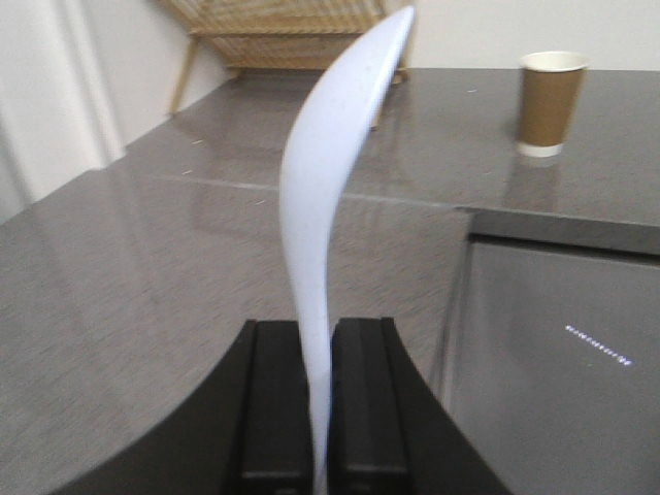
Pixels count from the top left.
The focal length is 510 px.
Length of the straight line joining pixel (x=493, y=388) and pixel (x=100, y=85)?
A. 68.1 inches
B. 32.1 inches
B.

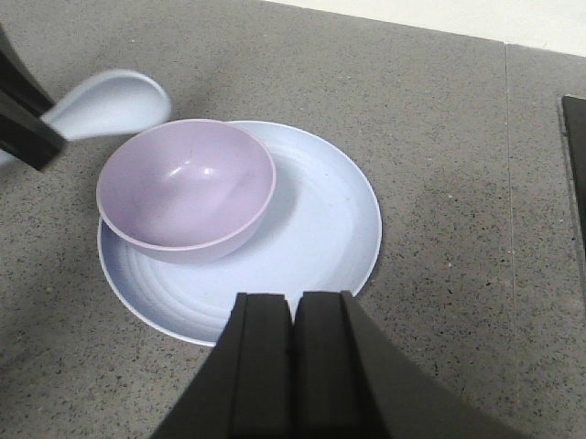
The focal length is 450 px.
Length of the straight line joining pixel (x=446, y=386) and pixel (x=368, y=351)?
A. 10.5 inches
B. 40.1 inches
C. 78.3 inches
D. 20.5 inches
A.

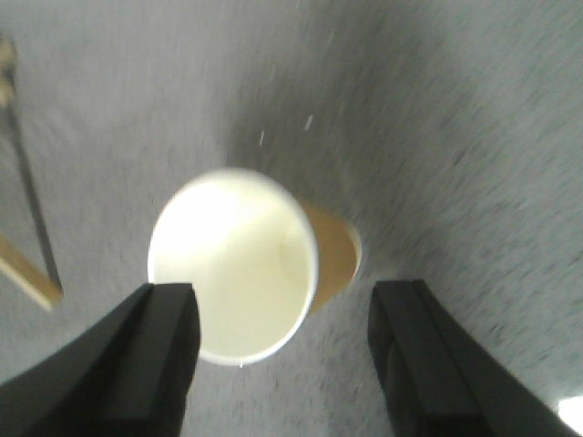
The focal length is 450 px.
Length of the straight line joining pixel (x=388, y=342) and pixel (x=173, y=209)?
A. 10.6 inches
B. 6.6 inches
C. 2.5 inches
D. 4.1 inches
B.

